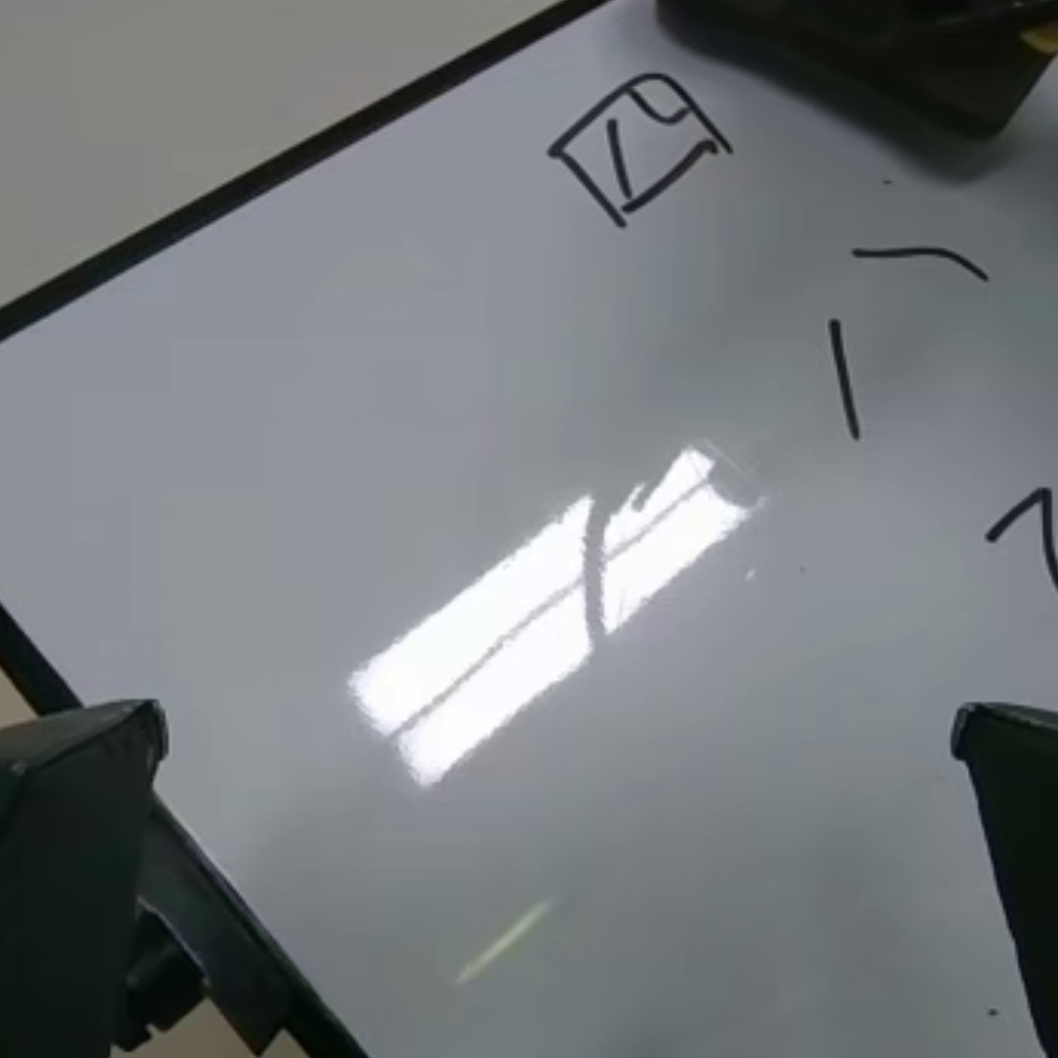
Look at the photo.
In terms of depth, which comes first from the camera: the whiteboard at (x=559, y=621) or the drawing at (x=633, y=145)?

The whiteboard.

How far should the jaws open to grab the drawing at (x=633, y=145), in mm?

20 millimetres.

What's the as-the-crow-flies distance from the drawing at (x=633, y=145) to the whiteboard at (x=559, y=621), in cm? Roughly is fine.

9 centimetres.

